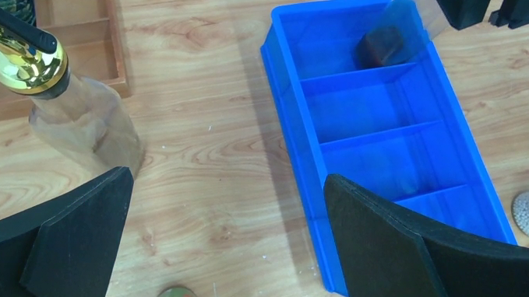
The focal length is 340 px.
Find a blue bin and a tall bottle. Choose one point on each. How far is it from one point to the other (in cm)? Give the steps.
Blue bin: at (365, 106), depth ≈ 47.3 cm
Tall bottle: at (80, 122), depth ≈ 22.8 cm
Offset across the image ≈ 29.6 cm
Depth offset = 47.3 − 22.8 = 24.5 cm
Straight-line distance = √(offset across the image² + depth offset²) = √(29.6² + 24.5²) = 38.4 cm
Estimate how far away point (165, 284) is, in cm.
38.4
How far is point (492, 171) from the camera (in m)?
0.47
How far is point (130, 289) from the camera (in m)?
0.38
